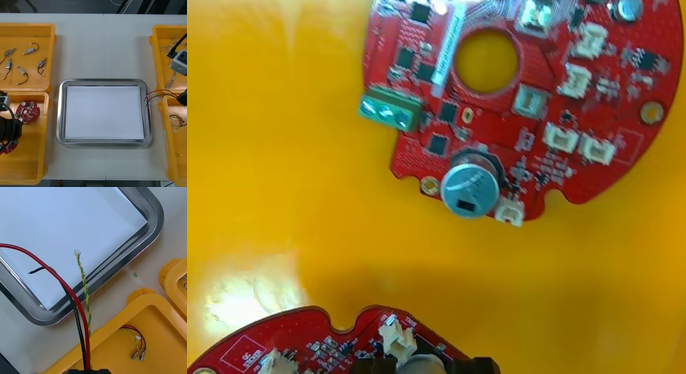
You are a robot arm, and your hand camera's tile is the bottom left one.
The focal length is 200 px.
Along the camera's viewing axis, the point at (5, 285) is 30 cm out.
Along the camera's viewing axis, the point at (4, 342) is 36 cm out.
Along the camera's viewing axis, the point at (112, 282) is 31 cm out.
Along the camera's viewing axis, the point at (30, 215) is 30 cm out.
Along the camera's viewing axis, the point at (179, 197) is 28 cm out.
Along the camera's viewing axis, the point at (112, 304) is 32 cm out.
